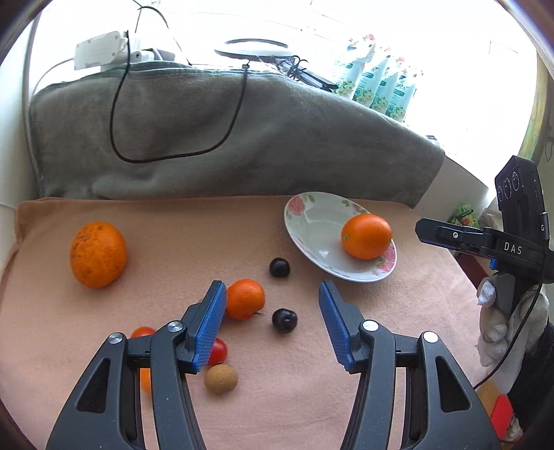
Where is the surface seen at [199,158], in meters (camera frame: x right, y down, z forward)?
(-0.094, -0.091, 0.251)

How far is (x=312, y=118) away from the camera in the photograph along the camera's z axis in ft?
0.834

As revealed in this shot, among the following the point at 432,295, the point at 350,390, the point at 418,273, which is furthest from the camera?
the point at 418,273

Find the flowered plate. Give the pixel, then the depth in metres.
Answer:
(311,222), 0.317 metres

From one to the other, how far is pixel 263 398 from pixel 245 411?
0.020 meters

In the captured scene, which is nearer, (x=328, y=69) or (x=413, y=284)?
(x=413, y=284)

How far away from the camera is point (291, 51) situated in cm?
40.0

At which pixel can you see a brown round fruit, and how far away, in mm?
(221, 379), 130 mm

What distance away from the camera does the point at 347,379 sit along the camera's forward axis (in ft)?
0.519

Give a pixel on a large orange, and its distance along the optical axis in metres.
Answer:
[365,235], 0.253 metres

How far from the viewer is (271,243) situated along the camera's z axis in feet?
0.912

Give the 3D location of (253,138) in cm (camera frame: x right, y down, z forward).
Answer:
(-2.5, -11.5, 25.1)

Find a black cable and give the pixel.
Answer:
[111, 114]

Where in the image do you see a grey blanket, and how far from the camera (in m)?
(265, 150), 0.263 m

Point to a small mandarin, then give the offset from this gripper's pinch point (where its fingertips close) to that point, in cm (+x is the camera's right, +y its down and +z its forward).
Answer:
(244, 299), offset (-2.4, 2.6, 4.7)

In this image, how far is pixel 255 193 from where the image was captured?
31.6cm

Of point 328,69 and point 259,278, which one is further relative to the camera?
point 328,69

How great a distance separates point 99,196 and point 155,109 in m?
0.162

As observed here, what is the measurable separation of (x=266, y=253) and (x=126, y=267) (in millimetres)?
171

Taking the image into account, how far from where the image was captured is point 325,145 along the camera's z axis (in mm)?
291

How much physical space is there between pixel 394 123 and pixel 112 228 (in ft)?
1.485

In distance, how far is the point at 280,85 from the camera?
0.227 metres

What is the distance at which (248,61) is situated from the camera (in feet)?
1.262
